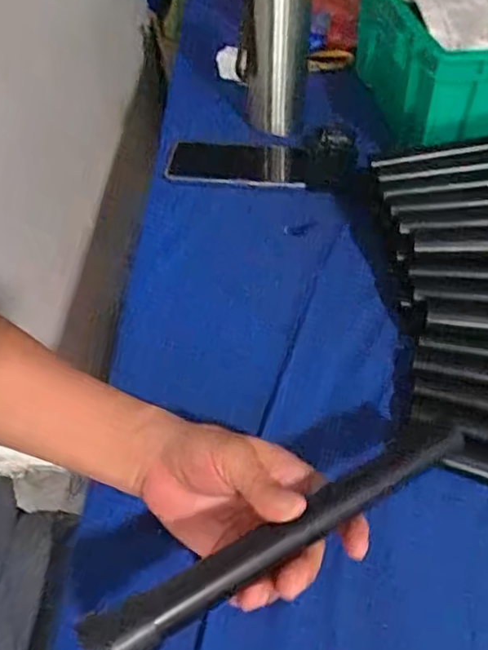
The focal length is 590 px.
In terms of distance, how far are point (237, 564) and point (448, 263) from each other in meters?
0.319

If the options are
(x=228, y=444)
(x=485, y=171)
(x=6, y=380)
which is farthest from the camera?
(x=485, y=171)

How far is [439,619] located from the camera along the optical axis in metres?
0.351

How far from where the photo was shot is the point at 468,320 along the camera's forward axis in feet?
1.560

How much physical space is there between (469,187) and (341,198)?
0.128 m

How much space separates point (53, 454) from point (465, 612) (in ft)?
0.939

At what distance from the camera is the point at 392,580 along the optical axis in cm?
36.3

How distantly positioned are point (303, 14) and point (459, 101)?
7.62 inches

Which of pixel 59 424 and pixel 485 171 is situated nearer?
pixel 59 424

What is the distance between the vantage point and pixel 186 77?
4.516ft

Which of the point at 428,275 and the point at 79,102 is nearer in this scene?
the point at 428,275

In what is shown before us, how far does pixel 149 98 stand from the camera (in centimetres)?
140.7

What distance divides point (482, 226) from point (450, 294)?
0.072 metres

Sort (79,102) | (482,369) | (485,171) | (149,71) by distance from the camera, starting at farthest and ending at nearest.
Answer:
(149,71)
(79,102)
(485,171)
(482,369)

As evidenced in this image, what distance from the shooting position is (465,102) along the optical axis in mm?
599

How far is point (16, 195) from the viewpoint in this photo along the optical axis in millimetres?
1273

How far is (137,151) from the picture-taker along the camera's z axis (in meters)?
1.365

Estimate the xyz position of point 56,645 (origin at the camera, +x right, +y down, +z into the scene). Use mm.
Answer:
(-120, 207, 382)

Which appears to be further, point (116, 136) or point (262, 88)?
point (116, 136)

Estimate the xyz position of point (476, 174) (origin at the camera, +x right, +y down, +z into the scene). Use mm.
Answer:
(227, -146, 558)

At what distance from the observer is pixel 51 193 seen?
1.278m

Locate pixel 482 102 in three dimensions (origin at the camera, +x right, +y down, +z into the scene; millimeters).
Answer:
(252, -234, 607)

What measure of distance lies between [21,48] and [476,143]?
0.978 meters
